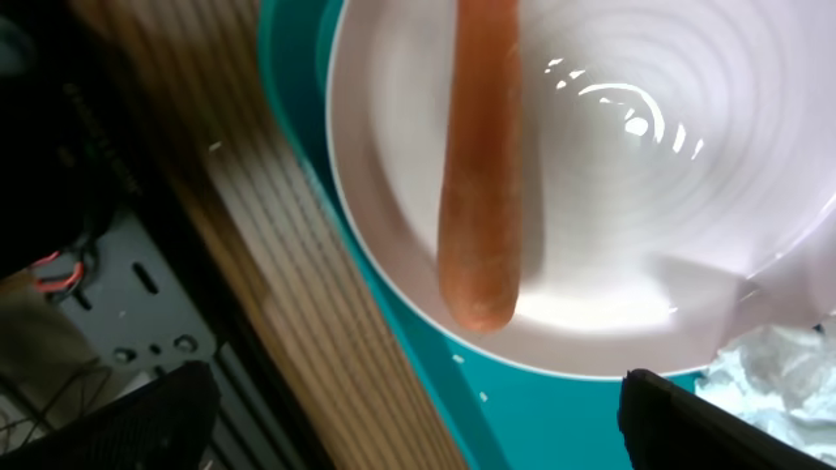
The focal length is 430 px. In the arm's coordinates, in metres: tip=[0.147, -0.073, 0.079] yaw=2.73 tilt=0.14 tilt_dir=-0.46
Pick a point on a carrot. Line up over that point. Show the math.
Carrot: at (480, 223)
Going straight down, the gripper lands at: (439, 262)
Gap right in the picture: about 0.012 m
Gap up in the picture: about 0.017 m
Picture right, in the arm's axes = (cos(yaw), sin(yaw)) = (cos(2.73), sin(2.73)) = (-0.916, 0.400)
Picture up, in the arm's axes = (-sin(yaw), cos(yaw)) = (-0.400, -0.916)
Move = gap right * picture right + gap up * picture up = 0.012 * (-0.916, 0.400) + 0.017 * (-0.400, -0.916) = (-0.018, -0.011) m
Target = tip + move = (0.147, -0.073) + (-0.018, -0.011) = (0.129, -0.084) m
Length of the move = sqrt((-0.018)^2 + (-0.011)^2) = 0.021 m
Lined up already (within 0.02 m)? 0.021 >= 0.02, so no
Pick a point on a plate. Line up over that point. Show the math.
Plate: at (681, 99)
Going straight down, the gripper lands at: (439, 262)
Gap right in the picture: about 0.075 m
Gap up in the picture: about 0.053 m
Picture right, in the arm's axes = (cos(yaw), sin(yaw)) = (cos(2.73), sin(2.73)) = (-0.916, 0.400)
Picture up, in the arm's axes = (-sin(yaw), cos(yaw)) = (-0.400, -0.916)
Move = gap right * picture right + gap up * picture up = 0.075 * (-0.916, 0.400) + 0.053 * (-0.400, -0.916) = (-0.090, -0.019) m
Target = tip + move = (0.147, -0.073) + (-0.090, -0.019) = (0.057, -0.092) m
Length of the move = sqrt((-0.090)^2 + (-0.019)^2) = 0.092 m
Lined up already (within 0.02 m)? 0.092 >= 0.02, so no
